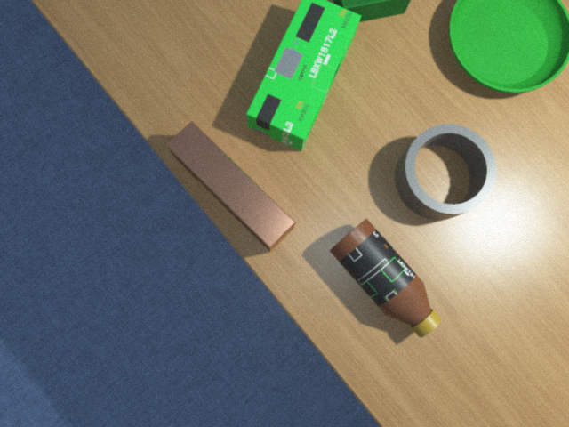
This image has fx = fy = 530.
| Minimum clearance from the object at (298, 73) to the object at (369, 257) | 10.4 cm |
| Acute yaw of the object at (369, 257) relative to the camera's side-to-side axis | 49 degrees |
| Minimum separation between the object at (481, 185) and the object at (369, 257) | 5.0 cm |
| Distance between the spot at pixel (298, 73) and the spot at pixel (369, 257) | 20.7 cm |
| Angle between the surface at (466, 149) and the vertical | 0 degrees |
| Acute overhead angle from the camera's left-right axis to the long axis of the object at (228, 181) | 45 degrees |
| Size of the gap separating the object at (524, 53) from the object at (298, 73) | 10.2 cm |
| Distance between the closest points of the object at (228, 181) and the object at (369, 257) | 4.5 cm |
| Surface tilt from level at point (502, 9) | 0 degrees |
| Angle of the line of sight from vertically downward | 9 degrees |
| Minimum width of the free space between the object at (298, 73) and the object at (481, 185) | 10.4 cm |
